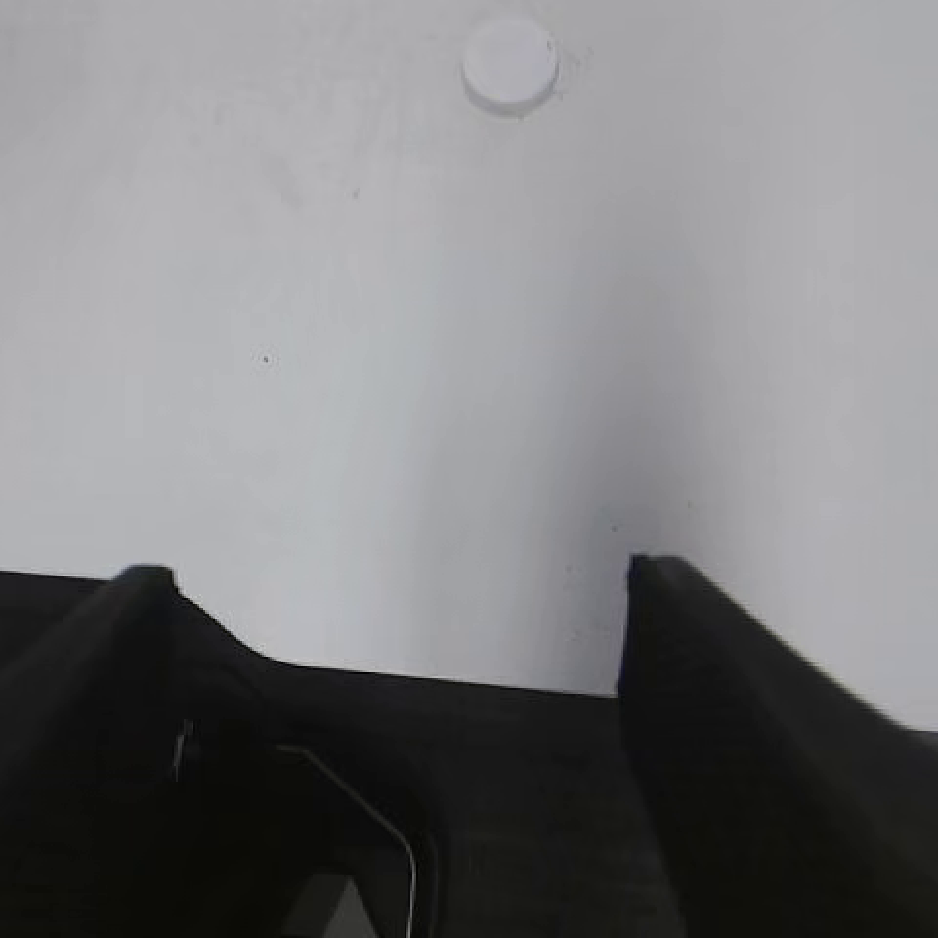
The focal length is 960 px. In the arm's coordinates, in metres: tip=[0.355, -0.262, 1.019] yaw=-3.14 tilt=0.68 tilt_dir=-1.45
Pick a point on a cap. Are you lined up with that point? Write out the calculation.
Cap: pixel (511, 65)
Going straight down, the gripper lands at: (451, 662)
Error right in the image ~ 0.030 m
Error up in the image ~ 0.241 m
Image right, in the arm's axes = (cos(yaw), sin(yaw)) = (cos(-3.14), sin(-3.14)) = (-1.000, -0.002)
Image up, in the arm's axes = (-sin(yaw), cos(yaw)) = (0.002, -1.000)
Move = error right * image right + error up * image up = 0.030 * (-1.000, -0.002) + 0.241 * (0.002, -1.000) = (-0.030, -0.241) m
Target = tip + move = (0.355, -0.262) + (-0.030, -0.241) = (0.325, -0.503) m
Distance to move = sqrt((-0.030)**2 + (-0.241)**2) = 0.243 m
Lined up (within 0.02 m)? 0.243 >= 0.02, so no
